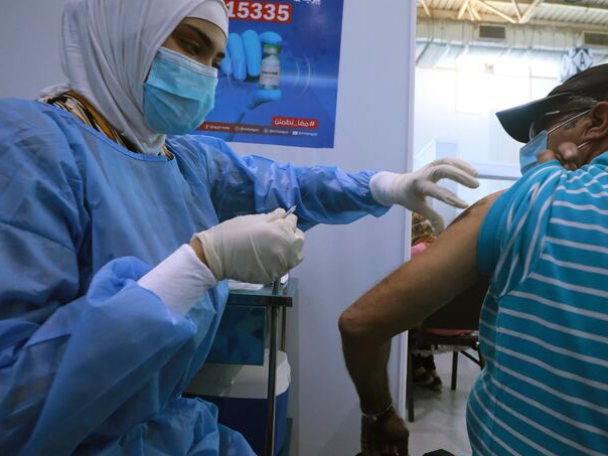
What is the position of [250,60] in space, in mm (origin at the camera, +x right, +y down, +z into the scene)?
(-225, -709, 1629)

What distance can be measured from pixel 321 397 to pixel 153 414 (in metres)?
1.01

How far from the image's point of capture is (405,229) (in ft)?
5.18

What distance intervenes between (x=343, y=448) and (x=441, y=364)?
225 cm

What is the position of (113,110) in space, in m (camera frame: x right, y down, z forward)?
(-0.39, -0.24, 0.81)

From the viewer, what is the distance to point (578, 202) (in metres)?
0.53

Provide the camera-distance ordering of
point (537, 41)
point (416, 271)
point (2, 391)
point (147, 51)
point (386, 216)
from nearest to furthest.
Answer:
point (2, 391)
point (416, 271)
point (147, 51)
point (386, 216)
point (537, 41)

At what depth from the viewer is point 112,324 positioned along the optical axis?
0.50 metres

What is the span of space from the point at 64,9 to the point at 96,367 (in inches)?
30.9

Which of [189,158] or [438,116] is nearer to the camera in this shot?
[189,158]

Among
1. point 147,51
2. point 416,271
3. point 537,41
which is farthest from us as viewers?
point 537,41

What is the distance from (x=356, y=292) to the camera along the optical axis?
1.61m

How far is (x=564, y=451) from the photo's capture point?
1.61 ft

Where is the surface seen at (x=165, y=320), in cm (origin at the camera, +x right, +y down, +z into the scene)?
(-18, 12, 52)

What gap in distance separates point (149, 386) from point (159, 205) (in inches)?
14.0

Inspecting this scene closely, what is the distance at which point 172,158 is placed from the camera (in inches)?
37.8

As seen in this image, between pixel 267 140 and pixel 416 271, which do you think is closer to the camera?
pixel 416 271

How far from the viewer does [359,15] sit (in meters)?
1.62

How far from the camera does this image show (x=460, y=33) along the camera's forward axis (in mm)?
4428

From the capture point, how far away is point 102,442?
2.04ft

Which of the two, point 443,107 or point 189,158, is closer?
point 189,158

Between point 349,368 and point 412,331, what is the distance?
1.70 metres

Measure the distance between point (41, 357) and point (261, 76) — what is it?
4.56 ft
